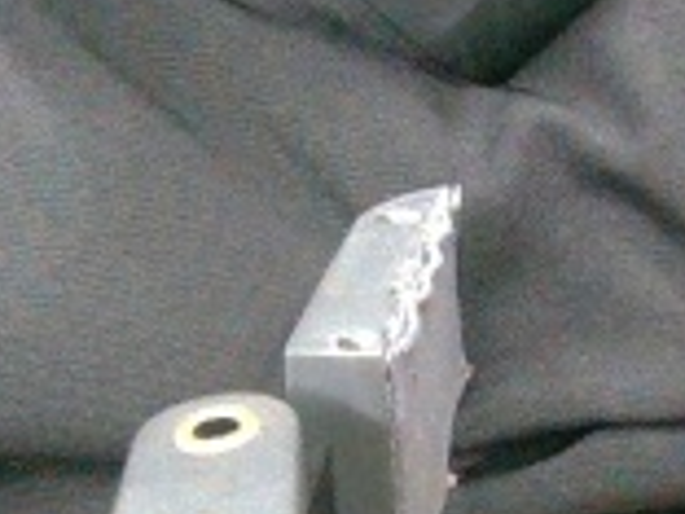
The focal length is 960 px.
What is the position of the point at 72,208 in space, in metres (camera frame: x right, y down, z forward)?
(-0.039, -0.007, 0.155)

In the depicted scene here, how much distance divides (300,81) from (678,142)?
0.191 ft

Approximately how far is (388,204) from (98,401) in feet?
0.185

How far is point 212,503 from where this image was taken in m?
0.068

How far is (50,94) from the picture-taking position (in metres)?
0.159

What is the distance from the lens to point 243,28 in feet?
0.501

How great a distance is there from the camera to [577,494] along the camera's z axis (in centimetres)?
12.3

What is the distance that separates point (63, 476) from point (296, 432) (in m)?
0.088

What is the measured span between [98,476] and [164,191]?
1.68 inches

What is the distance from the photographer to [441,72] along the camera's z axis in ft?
0.472

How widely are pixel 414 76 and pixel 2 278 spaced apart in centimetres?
6.8

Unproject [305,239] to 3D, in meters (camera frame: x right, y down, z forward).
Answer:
(-0.005, -0.003, 0.143)

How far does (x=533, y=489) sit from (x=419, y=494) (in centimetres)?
4.5

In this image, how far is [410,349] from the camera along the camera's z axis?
0.268ft

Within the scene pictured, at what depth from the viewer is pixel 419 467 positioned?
8.6cm

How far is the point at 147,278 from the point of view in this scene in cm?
15.2

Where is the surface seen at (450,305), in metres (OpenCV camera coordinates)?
(0.011, 0.005, 0.097)

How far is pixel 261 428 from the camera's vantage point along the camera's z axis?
7.5 centimetres
